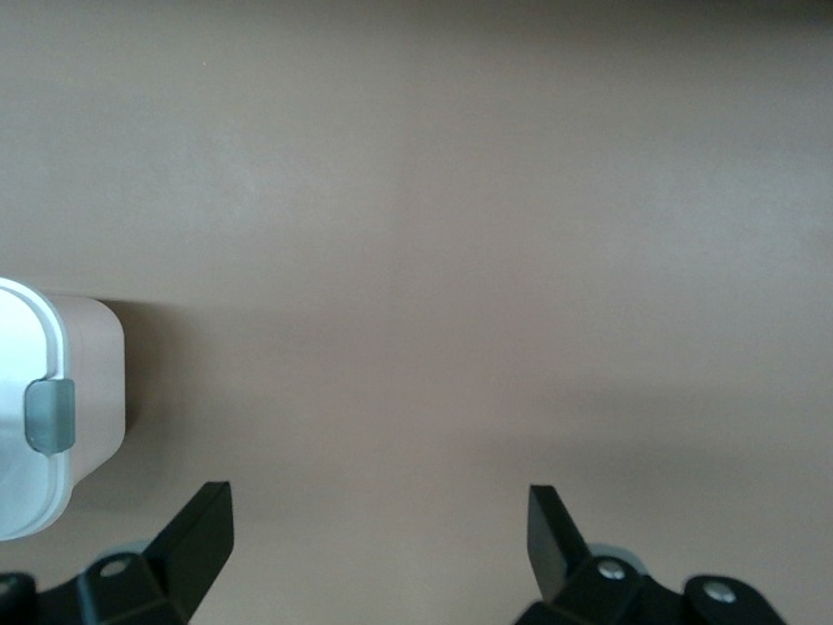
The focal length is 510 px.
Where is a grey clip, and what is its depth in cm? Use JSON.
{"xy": [50, 414], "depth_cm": 42.3}
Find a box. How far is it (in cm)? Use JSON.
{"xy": [93, 378], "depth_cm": 49.9}
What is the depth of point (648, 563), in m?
0.607
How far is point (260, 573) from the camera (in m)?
0.618
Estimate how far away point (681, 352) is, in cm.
58.0
